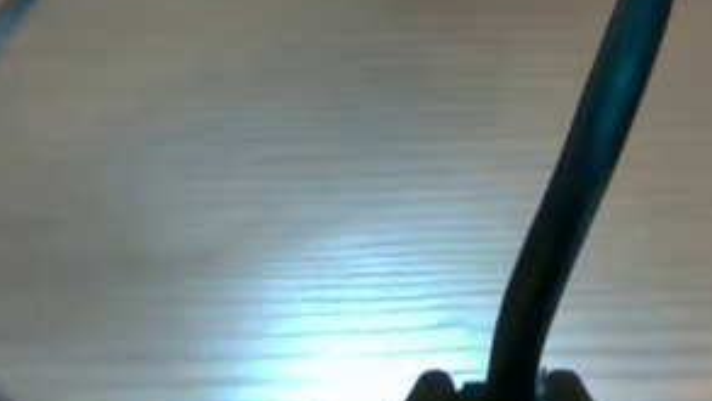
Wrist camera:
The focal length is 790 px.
Operator: depth of point x=200, y=139
Round it.
Robot: Approximately 25 centimetres.
Operator: Between point x=402, y=44 and point x=30, y=13, how far is it? Round it.
Robot: Approximately 11 centimetres.
Operator: What depth does the camera see point x=98, y=52 at? Round it.
Robot: Approximately 24 centimetres.
Operator: How far from the camera would you say point x=30, y=13 is? Round it.
Robot: Approximately 24 centimetres.
Operator: i need the depth for point x=287, y=44
Round it.
Robot: Approximately 24 centimetres.
